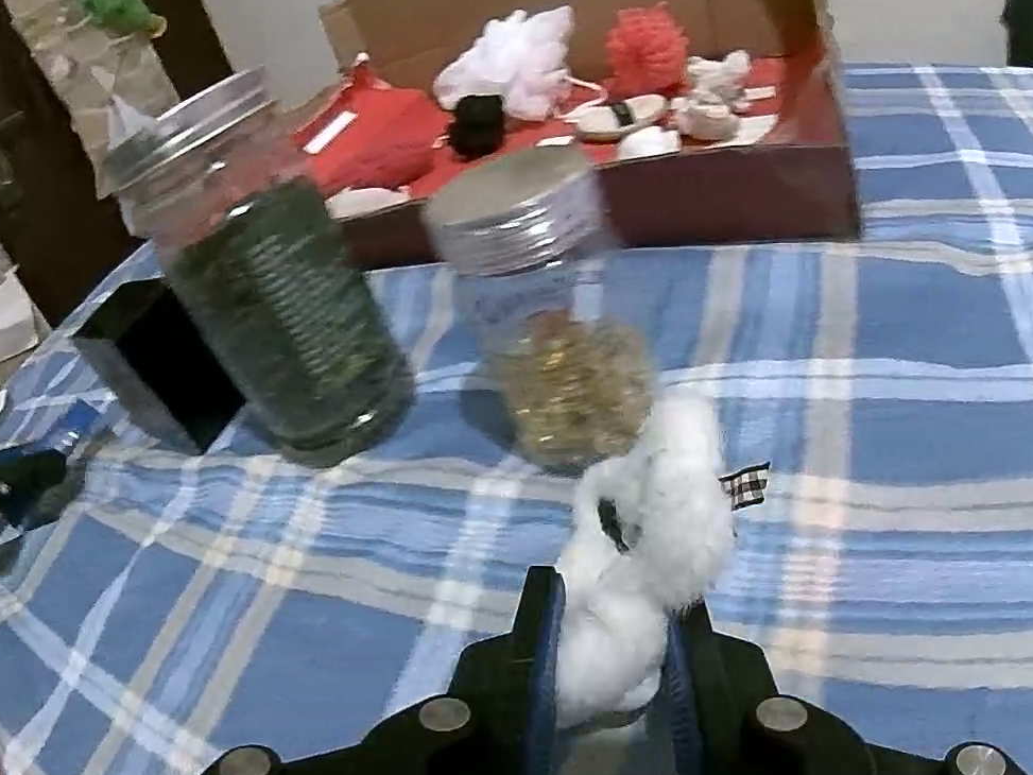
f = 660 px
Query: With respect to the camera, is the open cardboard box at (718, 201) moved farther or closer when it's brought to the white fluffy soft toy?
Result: Closer.
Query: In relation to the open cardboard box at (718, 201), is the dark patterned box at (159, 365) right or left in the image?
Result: Left.
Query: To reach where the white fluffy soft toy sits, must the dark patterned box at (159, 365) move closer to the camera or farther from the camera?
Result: Closer.
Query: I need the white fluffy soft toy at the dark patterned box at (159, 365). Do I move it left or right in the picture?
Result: Left.
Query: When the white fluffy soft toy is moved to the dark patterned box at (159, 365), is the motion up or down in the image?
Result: Up.
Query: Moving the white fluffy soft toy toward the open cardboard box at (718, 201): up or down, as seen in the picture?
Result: Up.
